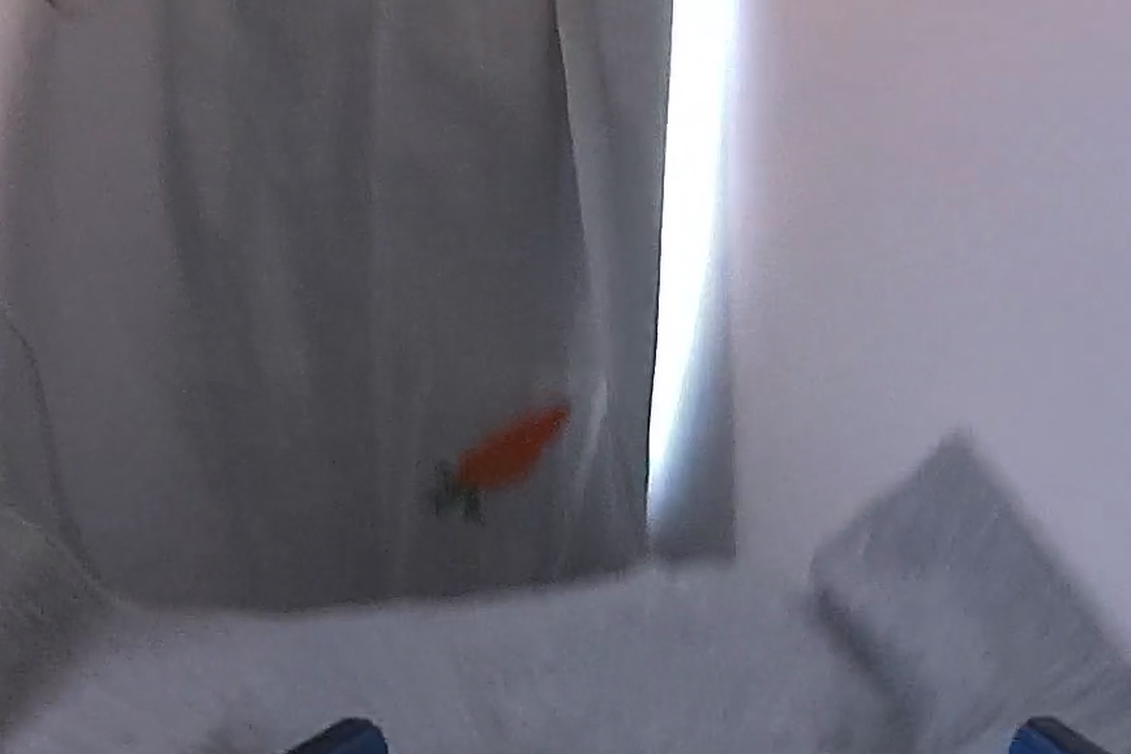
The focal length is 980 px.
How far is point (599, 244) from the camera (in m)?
0.350
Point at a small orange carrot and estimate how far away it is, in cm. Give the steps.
Location: (508, 455)
Endpoints: (441, 511), (555, 404)
Span in the image = sqrt((555 - 441)^2 + (511 - 404)^2) = 156 px
True span: about 6.3 cm
Distance = focal length * true span / span in the image = 980 * 6.3 / 156 = 39.6 cm
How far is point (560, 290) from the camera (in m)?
0.360
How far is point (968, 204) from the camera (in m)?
0.240
